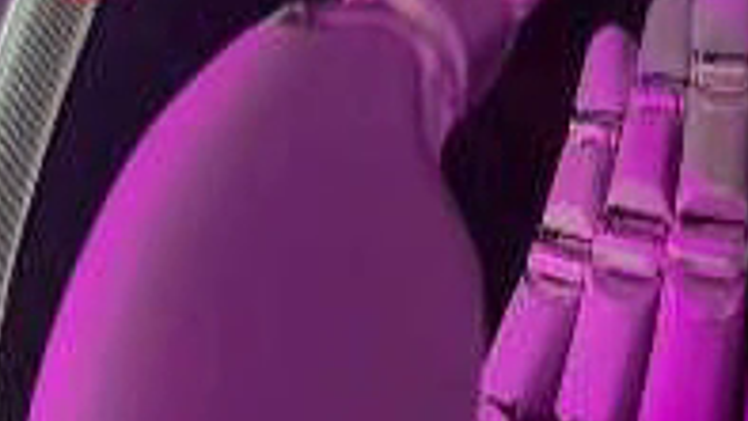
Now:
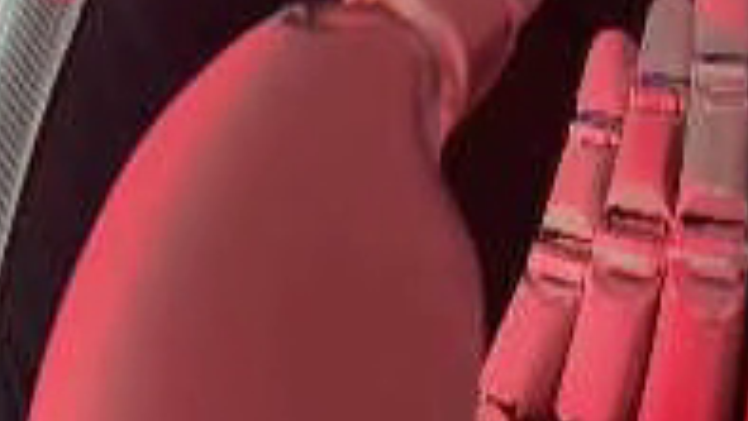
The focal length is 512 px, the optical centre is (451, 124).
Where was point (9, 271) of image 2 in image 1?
[20, 274]
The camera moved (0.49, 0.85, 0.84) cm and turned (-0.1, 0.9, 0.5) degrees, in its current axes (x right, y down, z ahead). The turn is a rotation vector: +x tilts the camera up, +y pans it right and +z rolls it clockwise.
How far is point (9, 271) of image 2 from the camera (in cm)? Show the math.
Same point in image 1: (20, 274)
Lens distortion: too large to triangulate
Depth by eye ≈ 97.0 cm
